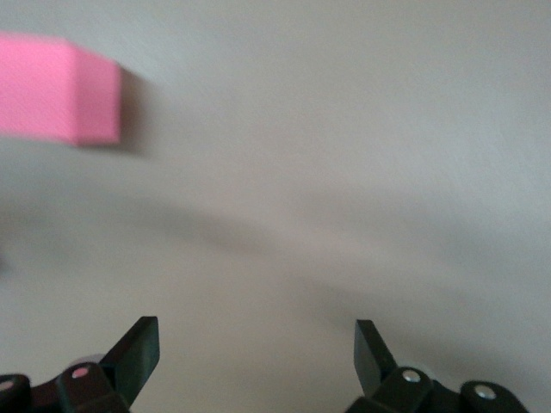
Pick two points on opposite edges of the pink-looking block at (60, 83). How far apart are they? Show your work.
Physical size: about 6.2 cm
Edge pixels: (53, 139), (66, 40)
Size in pixels = sqrt((66 - 53)^2 + (139 - 40)^2) = 100 px
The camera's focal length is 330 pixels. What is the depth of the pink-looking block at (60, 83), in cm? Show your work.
Depth = focal length * physical size / size in pixels = 330 * 6.2 / 100 = 20.5 cm
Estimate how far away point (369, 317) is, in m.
0.30
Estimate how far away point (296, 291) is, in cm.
29.7
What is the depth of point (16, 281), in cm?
30.2
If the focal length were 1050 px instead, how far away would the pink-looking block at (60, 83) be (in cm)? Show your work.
Depth = focal length * physical size / size in pixels = 1050 * 6.2 / 100 = 65.1 cm
